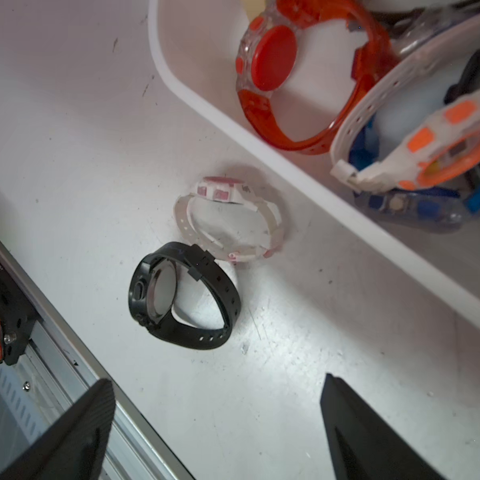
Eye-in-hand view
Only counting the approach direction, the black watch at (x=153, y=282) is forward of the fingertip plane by 3 inches.
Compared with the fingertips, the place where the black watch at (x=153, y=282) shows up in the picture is higher.
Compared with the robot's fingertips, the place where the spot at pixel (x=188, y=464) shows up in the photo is lower.
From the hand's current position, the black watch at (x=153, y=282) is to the left.
